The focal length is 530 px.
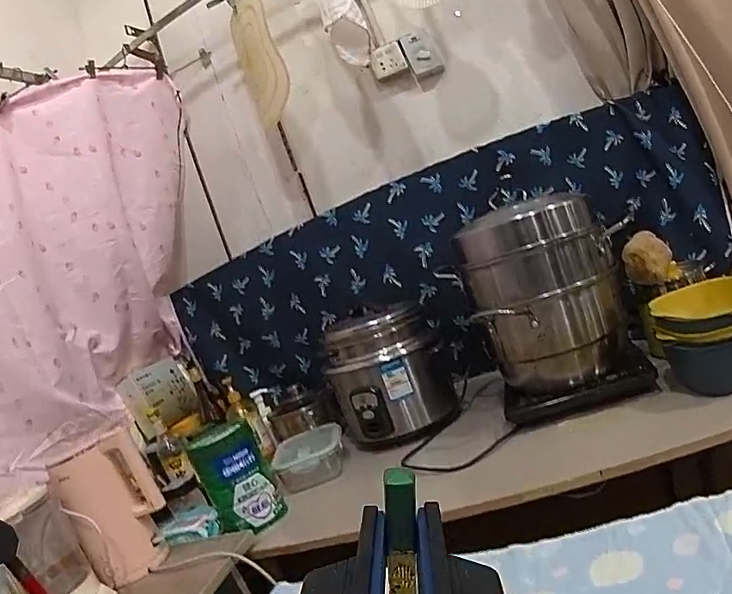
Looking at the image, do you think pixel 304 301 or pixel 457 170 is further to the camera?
pixel 304 301

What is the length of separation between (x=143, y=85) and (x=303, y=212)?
0.612m

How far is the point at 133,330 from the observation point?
1282mm

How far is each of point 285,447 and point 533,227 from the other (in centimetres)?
65.2

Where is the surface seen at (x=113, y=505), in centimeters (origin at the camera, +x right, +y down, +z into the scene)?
(-42.3, 32.3, 75.8)

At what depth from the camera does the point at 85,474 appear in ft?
2.438

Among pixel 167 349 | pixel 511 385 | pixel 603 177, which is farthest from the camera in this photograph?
pixel 167 349

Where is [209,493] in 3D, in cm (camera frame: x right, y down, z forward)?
(-27.8, 33.1, 85.5)

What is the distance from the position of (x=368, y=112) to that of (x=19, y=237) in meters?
0.907

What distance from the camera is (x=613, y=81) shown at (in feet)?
3.727

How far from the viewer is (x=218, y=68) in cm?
143.2

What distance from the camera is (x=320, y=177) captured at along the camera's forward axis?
4.610 ft

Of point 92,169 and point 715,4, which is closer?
point 715,4

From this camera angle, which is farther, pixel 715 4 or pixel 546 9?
pixel 546 9

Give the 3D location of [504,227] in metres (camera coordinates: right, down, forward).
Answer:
(0.223, -0.118, 0.845)

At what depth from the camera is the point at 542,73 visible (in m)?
1.236

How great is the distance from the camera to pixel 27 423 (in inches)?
34.40

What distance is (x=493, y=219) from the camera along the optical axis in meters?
0.877

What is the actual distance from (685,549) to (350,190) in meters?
1.158

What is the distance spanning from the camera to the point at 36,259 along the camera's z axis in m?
1.059

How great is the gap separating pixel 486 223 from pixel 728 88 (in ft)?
2.110

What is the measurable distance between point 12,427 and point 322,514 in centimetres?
62.3

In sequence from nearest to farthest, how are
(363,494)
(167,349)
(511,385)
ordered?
(363,494)
(511,385)
(167,349)
